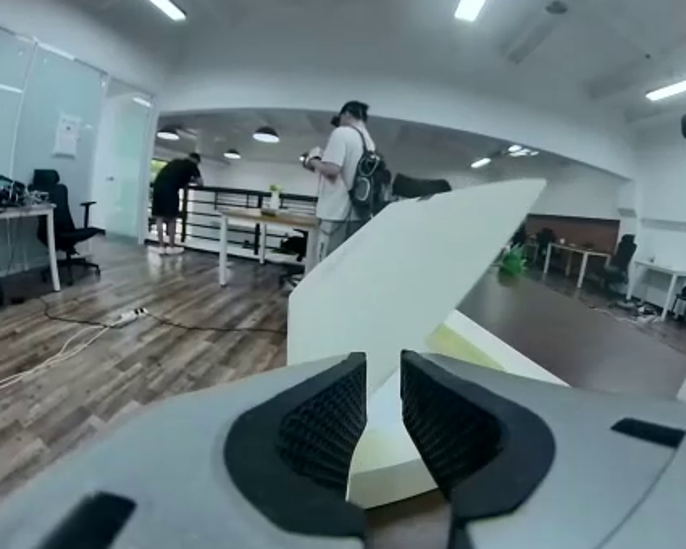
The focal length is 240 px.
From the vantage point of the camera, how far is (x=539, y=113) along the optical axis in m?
2.265

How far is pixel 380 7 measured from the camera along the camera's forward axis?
2.043 m

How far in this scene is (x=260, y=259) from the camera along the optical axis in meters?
3.266

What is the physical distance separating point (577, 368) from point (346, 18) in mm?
4144

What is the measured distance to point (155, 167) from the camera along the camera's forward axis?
5.178m

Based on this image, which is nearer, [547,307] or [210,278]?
[547,307]

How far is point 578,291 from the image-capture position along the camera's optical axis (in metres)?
3.135

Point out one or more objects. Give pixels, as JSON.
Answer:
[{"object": "raised cover", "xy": [412, 257]}]

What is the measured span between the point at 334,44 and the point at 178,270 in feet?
11.637

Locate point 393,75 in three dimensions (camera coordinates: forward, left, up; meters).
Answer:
(2.453, -0.578, 2.555)

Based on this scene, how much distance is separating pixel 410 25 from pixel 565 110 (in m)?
2.624

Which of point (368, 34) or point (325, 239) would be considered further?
point (368, 34)

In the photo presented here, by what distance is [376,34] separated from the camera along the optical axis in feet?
7.487

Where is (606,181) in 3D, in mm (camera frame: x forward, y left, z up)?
(2871, -5061, 1608)

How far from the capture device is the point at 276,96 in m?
2.745

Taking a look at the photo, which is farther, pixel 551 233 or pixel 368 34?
pixel 551 233

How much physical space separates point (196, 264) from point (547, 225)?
6.950m

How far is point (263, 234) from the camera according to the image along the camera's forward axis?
3197 mm
